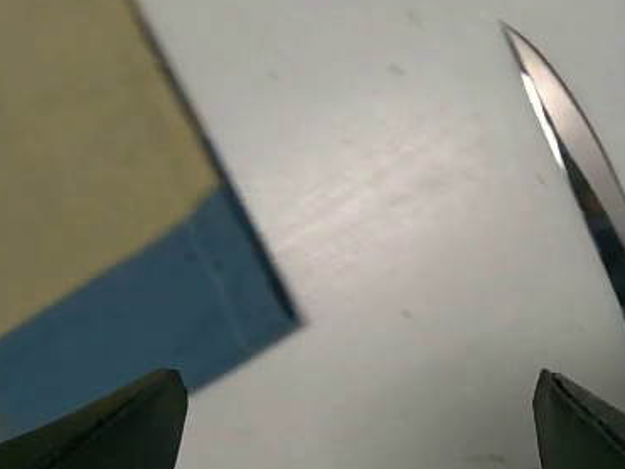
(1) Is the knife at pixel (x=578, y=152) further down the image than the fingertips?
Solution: No.
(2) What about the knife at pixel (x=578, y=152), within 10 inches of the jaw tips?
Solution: Yes.
